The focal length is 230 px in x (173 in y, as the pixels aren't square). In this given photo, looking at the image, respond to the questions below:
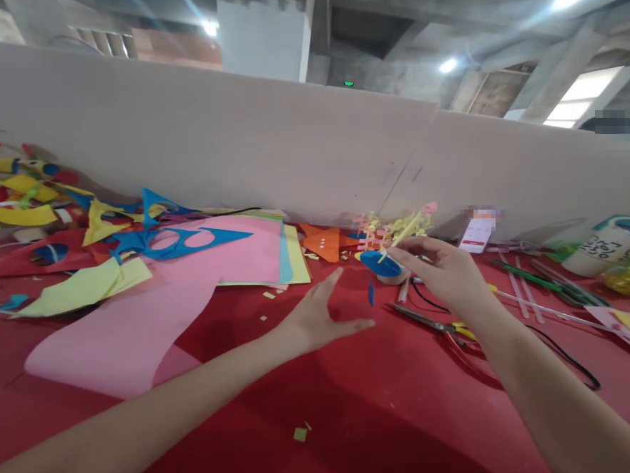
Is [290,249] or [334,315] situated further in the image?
[290,249]

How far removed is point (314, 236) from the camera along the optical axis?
1.887 ft

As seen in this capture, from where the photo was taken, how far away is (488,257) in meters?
0.595

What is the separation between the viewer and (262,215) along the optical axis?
563mm

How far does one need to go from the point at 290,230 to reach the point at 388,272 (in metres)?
0.337

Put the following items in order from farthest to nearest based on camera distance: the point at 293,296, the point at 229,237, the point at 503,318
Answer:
1. the point at 229,237
2. the point at 293,296
3. the point at 503,318

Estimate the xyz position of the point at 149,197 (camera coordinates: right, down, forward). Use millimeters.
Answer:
(-331, -105, 465)

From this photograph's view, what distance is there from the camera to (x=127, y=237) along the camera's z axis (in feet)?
1.508

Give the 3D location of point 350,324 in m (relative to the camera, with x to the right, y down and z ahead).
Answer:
(0.044, 0.140, 0.277)

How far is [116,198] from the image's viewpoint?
57.5cm

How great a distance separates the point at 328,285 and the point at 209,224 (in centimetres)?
33.5

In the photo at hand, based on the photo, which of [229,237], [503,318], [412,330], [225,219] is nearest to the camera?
[503,318]

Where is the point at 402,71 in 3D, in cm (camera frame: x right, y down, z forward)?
(216.5, -542.0, 520.8)

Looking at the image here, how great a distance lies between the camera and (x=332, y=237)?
1.845 ft

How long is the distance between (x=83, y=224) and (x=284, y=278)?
438mm

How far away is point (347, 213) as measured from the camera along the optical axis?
0.614 metres

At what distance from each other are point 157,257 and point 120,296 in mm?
96

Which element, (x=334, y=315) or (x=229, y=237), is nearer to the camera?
(x=334, y=315)

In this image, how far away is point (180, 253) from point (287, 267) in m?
0.197

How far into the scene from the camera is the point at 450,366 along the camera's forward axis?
0.308 meters

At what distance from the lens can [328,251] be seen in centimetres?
51.4

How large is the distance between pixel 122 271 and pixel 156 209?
261 millimetres

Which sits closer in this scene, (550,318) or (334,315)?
(334,315)
